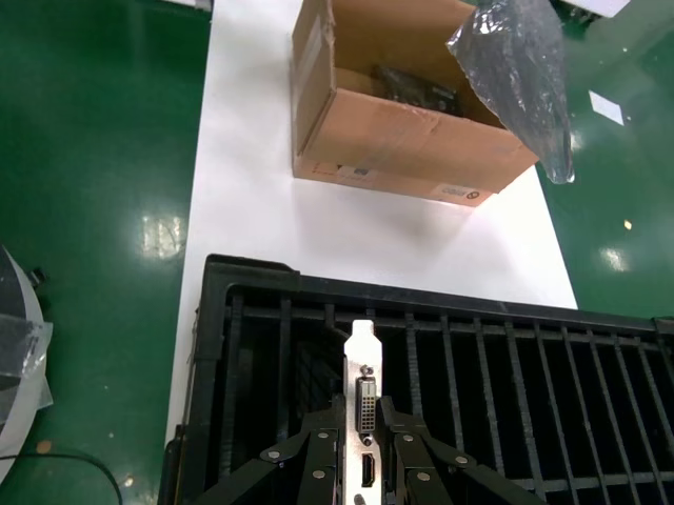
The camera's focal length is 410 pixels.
1. What's the camera's distance to the spot at (639,325)? Tell me briefly.
It's roughly 46.8 centimetres from the lens.
2. Find the distance between the spot at (567,253) and the camera. Tell me briefly.
I'd say 183.1 centimetres.
3. depth of the spot at (291,356)
Tell me briefly.
I'd estimate 33.9 centimetres.
4. Length of the straight line joining the spot at (291,356) and the spot at (438,192)? Tell me briefly.
Just about 38.1 centimetres.
5. Distance, the spot at (199,158) to the spot at (459,162)? Tell me briefly.
34.1 centimetres
